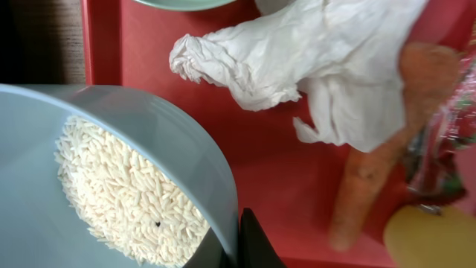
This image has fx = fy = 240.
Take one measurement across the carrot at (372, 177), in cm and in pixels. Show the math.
Actual size ≈ 14.4 cm
Endpoints: (336, 250), (439, 46)
Size in the image = √((439 − 336)² + (250 − 46)²) = 229 px
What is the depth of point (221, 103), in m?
0.162
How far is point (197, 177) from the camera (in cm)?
7.3
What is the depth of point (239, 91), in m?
0.134
